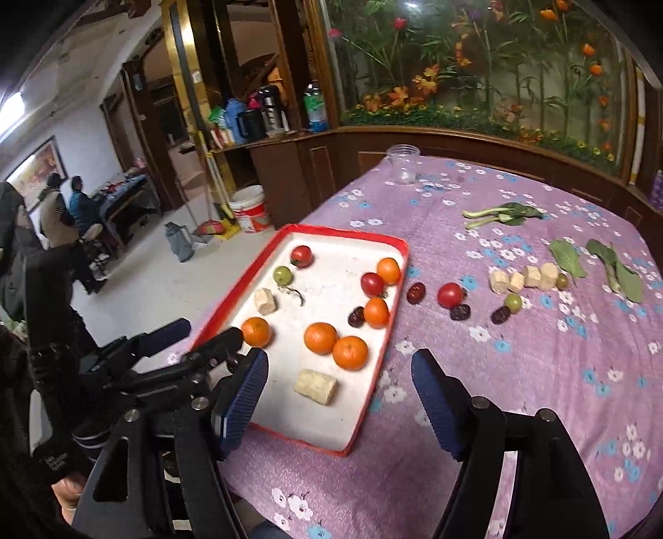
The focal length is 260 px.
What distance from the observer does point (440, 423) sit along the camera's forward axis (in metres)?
0.077

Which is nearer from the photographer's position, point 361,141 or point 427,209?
point 427,209

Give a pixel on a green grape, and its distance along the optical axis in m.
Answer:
(514, 302), 0.263 m

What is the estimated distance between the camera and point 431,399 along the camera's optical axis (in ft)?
0.292

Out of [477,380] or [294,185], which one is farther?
[294,185]

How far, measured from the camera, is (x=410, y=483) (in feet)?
0.547

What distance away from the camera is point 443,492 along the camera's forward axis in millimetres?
153

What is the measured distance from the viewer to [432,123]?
1.108m

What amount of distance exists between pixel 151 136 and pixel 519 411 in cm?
402.1

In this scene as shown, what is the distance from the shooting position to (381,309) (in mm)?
279

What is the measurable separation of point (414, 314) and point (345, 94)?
1.508 m

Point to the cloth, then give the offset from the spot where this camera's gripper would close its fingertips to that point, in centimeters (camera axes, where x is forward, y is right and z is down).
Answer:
(539, 373), offset (7.9, 22.6, 6.3)

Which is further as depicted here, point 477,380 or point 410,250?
point 410,250

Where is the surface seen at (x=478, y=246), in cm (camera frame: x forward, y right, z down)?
(37.5, 23.3, -6.5)

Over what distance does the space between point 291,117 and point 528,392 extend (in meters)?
1.816

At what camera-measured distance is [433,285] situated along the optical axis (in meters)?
0.331

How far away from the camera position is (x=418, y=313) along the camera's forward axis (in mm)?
303

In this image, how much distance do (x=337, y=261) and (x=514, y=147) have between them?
123.0 cm

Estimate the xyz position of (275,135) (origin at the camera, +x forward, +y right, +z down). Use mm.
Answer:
(1411, -405, -967)
